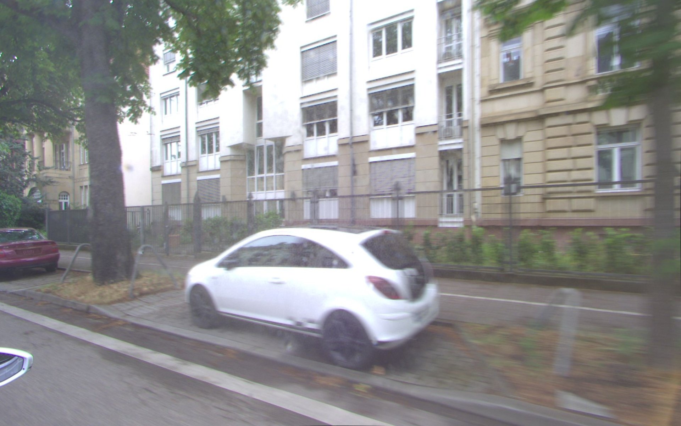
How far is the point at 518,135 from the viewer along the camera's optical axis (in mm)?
12476

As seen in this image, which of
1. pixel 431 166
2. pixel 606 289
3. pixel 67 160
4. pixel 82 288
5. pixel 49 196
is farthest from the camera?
pixel 67 160

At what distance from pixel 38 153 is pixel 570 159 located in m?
38.7

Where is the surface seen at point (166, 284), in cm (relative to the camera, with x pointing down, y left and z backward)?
(132, 373, -744)

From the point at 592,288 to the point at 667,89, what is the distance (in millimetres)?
4607

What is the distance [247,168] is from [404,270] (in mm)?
17884

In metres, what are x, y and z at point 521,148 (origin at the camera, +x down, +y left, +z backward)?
(-2.46, -6.51, -12.58)

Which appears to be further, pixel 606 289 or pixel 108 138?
pixel 108 138

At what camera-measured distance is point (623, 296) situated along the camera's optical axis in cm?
601

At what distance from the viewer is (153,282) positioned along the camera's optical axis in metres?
7.40

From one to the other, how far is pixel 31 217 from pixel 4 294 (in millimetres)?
27065

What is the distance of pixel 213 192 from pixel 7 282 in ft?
56.2

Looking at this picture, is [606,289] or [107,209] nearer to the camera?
[606,289]

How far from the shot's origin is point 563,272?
823cm

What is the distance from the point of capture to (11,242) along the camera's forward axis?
988cm

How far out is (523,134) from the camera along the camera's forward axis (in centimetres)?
1239

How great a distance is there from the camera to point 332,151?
1681 cm

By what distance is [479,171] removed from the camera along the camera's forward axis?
1321cm

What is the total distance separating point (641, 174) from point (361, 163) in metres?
9.80

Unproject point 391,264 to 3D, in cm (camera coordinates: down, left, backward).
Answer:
(49, -57, -395)

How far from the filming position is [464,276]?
25.2ft

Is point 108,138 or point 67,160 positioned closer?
point 108,138

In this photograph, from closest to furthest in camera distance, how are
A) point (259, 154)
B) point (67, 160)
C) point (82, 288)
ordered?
point (82, 288) → point (259, 154) → point (67, 160)
